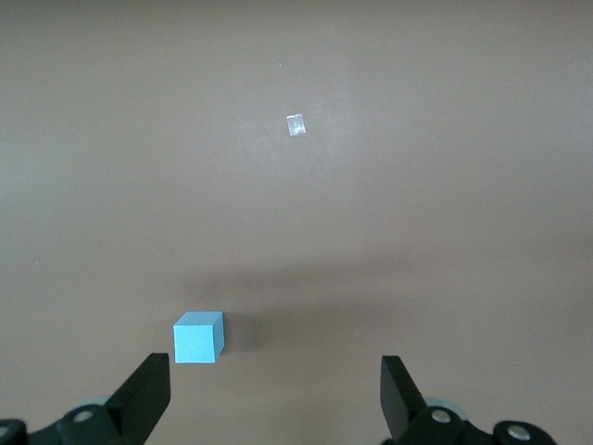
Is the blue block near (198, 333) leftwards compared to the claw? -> yep
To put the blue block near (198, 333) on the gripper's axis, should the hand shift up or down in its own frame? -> down
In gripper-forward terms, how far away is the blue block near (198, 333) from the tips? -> 35.6 cm
